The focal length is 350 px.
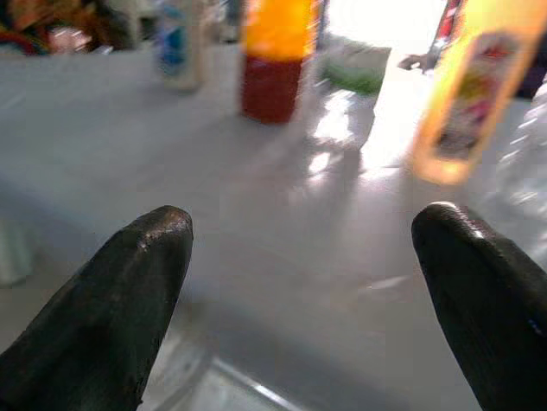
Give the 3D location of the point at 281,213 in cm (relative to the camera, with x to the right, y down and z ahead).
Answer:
(0.5, 0.5, 21.7)

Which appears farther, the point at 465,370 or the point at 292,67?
the point at 292,67

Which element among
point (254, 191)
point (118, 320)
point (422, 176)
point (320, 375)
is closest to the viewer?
point (118, 320)

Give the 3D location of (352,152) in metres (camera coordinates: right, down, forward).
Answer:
(0.069, -0.046, 0.310)

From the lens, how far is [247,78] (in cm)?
33.8

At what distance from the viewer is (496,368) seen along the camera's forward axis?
0.067m

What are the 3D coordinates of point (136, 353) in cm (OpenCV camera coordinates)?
(-2.6, 2.8, 6.8)

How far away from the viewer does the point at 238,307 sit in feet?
0.499

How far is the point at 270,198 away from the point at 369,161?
116mm

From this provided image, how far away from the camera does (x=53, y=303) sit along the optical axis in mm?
62

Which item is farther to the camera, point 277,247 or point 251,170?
point 251,170

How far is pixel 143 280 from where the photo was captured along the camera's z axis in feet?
0.226

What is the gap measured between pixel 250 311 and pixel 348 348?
0.141 feet

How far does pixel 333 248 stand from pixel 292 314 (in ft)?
0.177

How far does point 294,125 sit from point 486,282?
29.1 centimetres

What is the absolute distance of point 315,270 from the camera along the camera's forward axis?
17.7cm

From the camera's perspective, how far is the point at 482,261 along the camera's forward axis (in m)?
0.071

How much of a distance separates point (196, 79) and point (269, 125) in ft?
0.375

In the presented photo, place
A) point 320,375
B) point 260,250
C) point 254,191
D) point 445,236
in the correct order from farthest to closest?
point 254,191
point 260,250
point 320,375
point 445,236

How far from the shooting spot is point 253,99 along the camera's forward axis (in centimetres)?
34.3

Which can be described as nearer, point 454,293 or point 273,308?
point 454,293

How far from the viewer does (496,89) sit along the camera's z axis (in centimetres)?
24.3

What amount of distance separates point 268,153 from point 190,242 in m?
0.196
